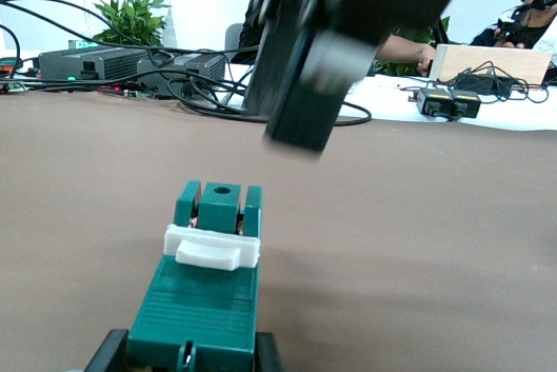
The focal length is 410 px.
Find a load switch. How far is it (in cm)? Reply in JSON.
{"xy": [203, 304], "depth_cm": 15.6}
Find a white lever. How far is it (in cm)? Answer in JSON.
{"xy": [212, 247], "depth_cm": 16.5}
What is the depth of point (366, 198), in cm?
33.2
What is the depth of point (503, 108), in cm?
80.4
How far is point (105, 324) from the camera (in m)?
0.187
